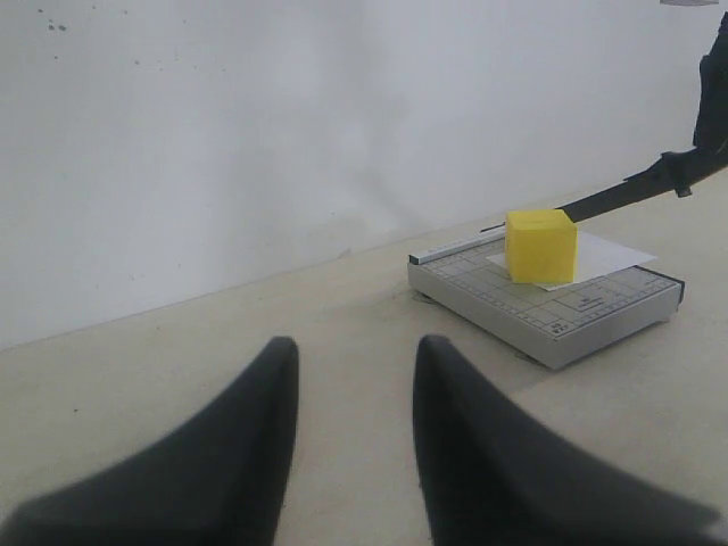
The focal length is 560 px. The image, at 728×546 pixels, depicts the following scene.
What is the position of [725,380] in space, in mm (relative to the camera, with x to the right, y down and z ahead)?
(298, 109, 465)

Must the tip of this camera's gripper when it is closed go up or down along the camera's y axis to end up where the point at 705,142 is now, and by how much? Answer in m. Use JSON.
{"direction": "up", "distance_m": 0.131}

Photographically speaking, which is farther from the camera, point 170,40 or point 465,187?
point 465,187

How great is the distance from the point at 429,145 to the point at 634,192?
0.956 feet

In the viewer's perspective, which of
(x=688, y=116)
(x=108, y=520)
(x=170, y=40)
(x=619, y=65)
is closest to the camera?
(x=108, y=520)

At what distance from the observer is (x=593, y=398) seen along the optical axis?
459 mm

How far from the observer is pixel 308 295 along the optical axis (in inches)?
27.03

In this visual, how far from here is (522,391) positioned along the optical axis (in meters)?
0.475

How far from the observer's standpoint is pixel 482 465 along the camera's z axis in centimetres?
7.9

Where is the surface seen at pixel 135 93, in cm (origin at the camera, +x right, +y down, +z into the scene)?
(-23.6, -16.1, 58.8)

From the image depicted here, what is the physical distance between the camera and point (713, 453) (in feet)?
1.289

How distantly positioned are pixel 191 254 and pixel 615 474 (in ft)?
2.139

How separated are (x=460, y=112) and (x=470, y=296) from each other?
12.96 inches

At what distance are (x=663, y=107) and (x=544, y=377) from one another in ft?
2.398

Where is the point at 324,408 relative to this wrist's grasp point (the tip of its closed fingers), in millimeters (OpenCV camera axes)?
(-34, 105, 357)

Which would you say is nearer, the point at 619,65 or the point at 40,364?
the point at 40,364

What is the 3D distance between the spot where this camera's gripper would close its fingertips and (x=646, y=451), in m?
0.363

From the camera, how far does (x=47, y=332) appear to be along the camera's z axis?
0.625 metres

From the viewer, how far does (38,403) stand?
0.529 m

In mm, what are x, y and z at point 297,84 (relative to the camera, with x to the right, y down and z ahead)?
(-77, -194, 666)

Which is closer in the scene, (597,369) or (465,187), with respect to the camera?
(597,369)

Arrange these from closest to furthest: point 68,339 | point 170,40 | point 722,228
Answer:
point 170,40
point 68,339
point 722,228

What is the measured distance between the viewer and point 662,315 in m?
0.557

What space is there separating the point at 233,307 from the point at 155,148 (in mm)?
203

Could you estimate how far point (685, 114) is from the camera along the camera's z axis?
104.0cm

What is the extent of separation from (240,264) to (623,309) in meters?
0.440

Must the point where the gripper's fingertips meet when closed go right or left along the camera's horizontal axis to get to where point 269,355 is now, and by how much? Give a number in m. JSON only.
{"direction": "left", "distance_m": 0.019}
